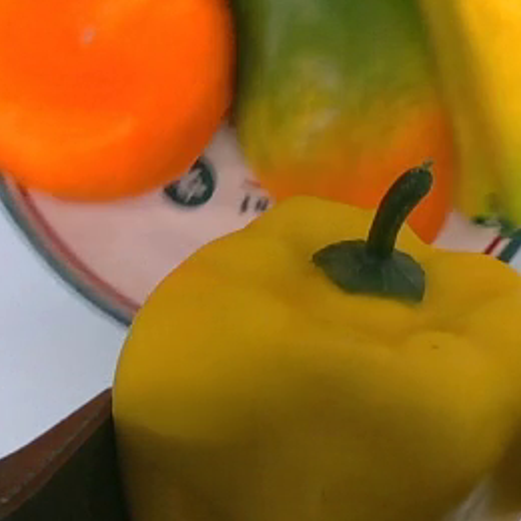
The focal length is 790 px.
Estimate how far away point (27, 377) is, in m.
0.269
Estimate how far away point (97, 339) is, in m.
0.272
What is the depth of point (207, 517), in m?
0.124
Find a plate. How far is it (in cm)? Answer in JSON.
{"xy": [111, 249], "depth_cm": 25.4}
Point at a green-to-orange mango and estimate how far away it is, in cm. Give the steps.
Pixel: (337, 107)
Opposite edges: (240, 68), (427, 37)
Size in pixels = √((427 − 240)² + (68 − 37)²) = 190 px
Physical size ≈ 5.5 cm
Distance = focal length × physical size / size in pixels = 790 × 5.5 / 190 = 22.9 cm
